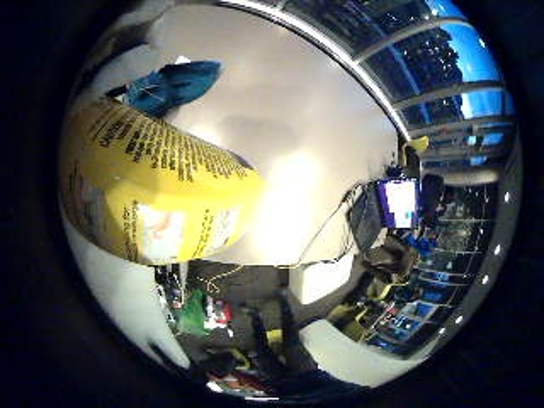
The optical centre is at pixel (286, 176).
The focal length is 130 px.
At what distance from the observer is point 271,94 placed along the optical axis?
365 millimetres

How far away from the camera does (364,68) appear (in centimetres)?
150.7

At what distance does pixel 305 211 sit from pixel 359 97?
2.313 ft

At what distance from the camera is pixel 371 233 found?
1.927ft

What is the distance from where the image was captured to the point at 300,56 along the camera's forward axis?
16.88 inches

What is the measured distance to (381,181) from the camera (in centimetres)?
56.6

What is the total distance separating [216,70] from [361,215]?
0.78m

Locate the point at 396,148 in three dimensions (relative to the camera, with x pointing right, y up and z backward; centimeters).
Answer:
(92.9, 18.1, -89.6)

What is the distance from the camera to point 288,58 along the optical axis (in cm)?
40.0

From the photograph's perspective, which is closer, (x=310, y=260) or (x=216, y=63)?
(x=216, y=63)

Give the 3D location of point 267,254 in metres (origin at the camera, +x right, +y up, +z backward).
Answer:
(-0.066, -0.250, -0.333)

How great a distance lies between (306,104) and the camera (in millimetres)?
428

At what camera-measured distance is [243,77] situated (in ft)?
1.06

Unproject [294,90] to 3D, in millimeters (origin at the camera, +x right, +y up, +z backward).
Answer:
(18, 277, -407)

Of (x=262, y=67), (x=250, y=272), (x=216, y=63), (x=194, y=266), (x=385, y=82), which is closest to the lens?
(x=216, y=63)

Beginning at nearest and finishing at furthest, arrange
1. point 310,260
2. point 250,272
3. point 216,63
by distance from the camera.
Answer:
point 216,63 → point 310,260 → point 250,272

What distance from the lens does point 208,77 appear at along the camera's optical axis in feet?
0.87

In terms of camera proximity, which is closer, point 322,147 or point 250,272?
point 322,147

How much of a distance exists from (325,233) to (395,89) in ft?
8.10

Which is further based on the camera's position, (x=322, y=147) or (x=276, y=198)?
(x=322, y=147)

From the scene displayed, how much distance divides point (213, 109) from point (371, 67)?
237.5 centimetres

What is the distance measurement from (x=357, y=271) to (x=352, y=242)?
1.91m

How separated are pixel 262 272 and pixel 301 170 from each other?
1159 millimetres
